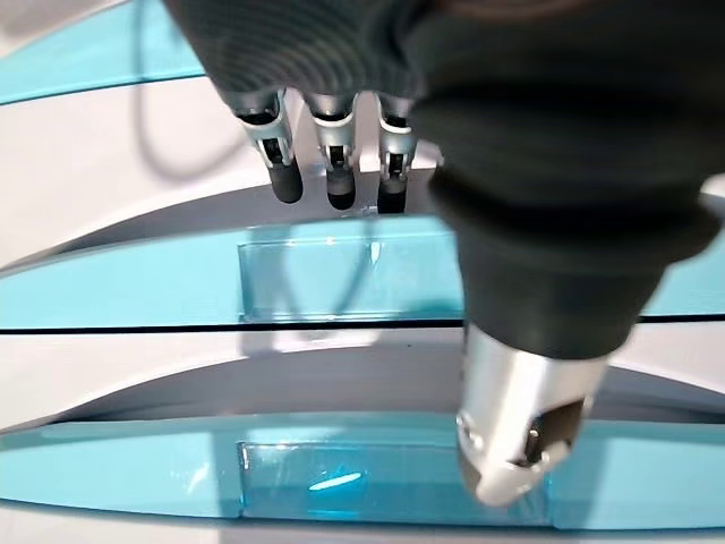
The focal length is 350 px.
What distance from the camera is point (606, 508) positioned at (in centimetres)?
9.1

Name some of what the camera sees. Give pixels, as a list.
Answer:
- clear label window [307, 278]

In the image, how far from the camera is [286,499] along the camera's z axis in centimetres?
10.4

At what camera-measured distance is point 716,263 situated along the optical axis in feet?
0.329

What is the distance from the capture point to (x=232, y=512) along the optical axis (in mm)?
105

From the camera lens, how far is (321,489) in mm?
103
